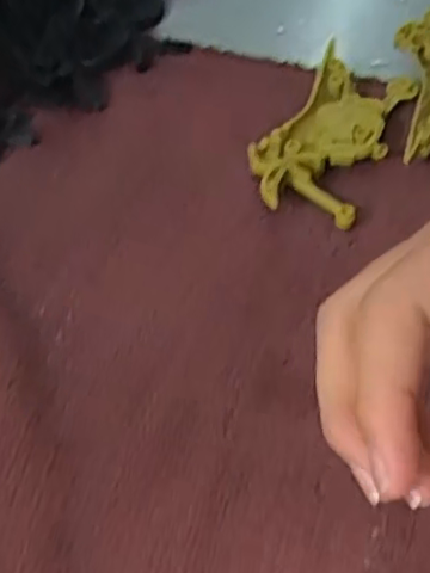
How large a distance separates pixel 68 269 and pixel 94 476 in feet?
0.299

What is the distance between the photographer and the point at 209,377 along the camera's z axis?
27.5cm

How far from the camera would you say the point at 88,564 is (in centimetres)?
23.4

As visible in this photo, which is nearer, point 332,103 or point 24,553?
point 24,553

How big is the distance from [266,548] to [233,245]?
0.126 m

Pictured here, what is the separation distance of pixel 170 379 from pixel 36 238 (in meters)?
0.090

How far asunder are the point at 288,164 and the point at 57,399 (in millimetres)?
134

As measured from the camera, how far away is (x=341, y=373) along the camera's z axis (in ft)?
0.632

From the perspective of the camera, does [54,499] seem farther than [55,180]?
No

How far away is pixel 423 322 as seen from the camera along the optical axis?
0.575ft

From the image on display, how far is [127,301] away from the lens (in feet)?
0.979

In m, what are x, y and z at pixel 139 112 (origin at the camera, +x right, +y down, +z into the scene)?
(-0.036, -0.081, 0.368)

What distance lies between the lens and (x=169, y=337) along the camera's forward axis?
0.288 m

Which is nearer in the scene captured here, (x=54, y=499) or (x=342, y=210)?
(x=54, y=499)

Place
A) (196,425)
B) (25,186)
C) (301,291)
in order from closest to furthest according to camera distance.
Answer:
(196,425) → (301,291) → (25,186)

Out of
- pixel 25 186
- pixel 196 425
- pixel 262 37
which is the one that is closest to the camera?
pixel 196 425

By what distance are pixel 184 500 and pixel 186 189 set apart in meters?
0.143

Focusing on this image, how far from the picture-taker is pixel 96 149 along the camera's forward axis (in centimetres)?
35.4

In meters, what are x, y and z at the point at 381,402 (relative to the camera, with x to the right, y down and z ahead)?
(0.038, 0.027, 0.173)

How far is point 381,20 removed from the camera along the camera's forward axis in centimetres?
43.0

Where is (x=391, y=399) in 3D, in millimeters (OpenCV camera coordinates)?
(40, 26, 172)

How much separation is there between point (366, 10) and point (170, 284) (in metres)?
0.229

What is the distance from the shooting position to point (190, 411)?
26.7 cm
